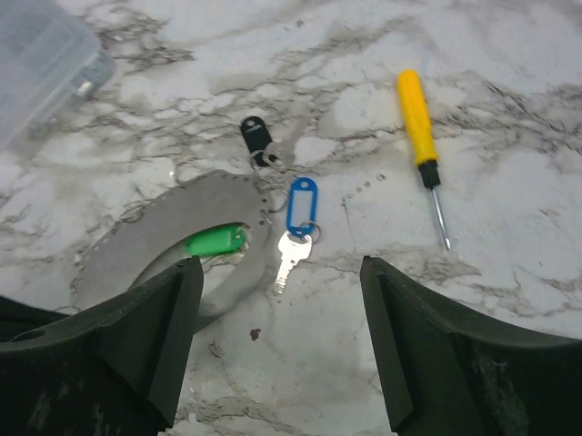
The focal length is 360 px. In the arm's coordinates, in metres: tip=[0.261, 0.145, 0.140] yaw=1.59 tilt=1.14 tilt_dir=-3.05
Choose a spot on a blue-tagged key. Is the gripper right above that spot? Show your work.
Blue-tagged key: at (302, 208)
Going straight down, the gripper lands at: (312, 290)
Error right in the image ≈ -0.006 m
Error up in the image ≈ 0.064 m
Image right, in the arm's axes = (cos(yaw), sin(yaw)) = (cos(1.59), sin(1.59)) = (-0.019, 1.000)
Image up, in the arm's axes = (-sin(yaw), cos(yaw)) = (-1.000, -0.019)
Move = error right * image right + error up * image up = -0.006 * (-0.019, 1.000) + 0.064 * (-1.000, -0.019) = (-0.064, -0.007) m
Target = tip + move = (0.261, 0.145) + (-0.064, -0.007) = (0.197, 0.138) m
Distance to move = sqrt((-0.064)^2 + (-0.007)^2) = 0.064 m
Lined up (within 0.02 m)? 0.064 >= 0.02, so no
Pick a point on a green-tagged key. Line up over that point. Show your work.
Green-tagged key: at (223, 240)
Going straight down, the gripper lands at: (312, 290)
Error right in the image ≈ -0.070 m
Error up in the image ≈ 0.041 m
Image right, in the arm's axes = (cos(yaw), sin(yaw)) = (cos(1.59), sin(1.59)) = (-0.019, 1.000)
Image up, in the arm's axes = (-sin(yaw), cos(yaw)) = (-1.000, -0.019)
Move = error right * image right + error up * image up = -0.070 * (-0.019, 1.000) + 0.041 * (-1.000, -0.019) = (-0.040, -0.071) m
Target = tip + move = (0.261, 0.145) + (-0.040, -0.071) = (0.221, 0.074) m
Distance to move = sqrt((-0.040)^2 + (-0.071)^2) = 0.081 m
Lined up before moving (within 0.02 m)? 0.081 >= 0.02, so no
